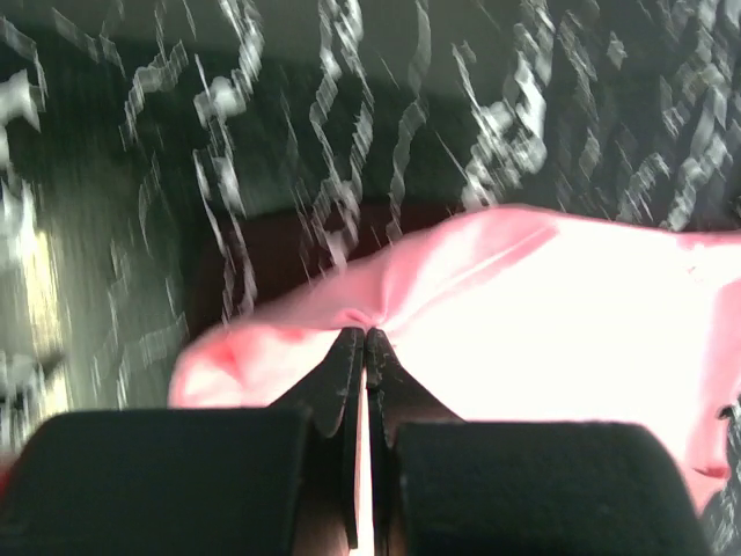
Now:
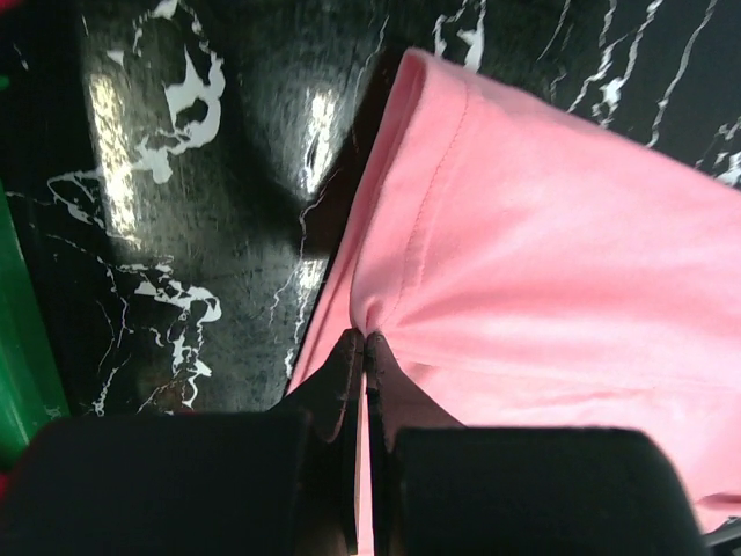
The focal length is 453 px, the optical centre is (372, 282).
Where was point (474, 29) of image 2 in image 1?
[223, 156]
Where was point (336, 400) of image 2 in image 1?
on the gripper
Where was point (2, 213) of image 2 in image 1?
out of view
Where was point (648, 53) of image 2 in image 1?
[365, 164]
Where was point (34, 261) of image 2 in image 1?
out of view
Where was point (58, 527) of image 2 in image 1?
on the gripper
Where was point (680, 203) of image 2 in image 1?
[421, 262]
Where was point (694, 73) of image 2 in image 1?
[407, 175]
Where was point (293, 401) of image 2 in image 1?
on the gripper
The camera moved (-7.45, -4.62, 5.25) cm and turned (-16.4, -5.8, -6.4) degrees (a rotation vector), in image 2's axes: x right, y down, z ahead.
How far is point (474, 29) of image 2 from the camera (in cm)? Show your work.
In image 1: (223, 156)
Lens distortion: small
Corrected for the turn = (223, 156) rotated by (16.4, 5.8, 6.4) degrees = (280, -10)
Disparity in x = 280 − 474 = -194 px
Pixels from centre = 280 − 372 = -92 px
Depth = (focal length × move right − pixels from centre × move ahead) ÷ disparity = (453 × (-7.45) − (-92) × 5.25) ÷ (-194) = (-3374.85 − (-483)) ÷ (-194) = -2891.85 ÷ (-194) = 14.9 cm
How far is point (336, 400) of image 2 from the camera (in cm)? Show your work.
In image 1: it moves with the camera, so can't triangulate
Estimated depth ≈ 8.7 cm
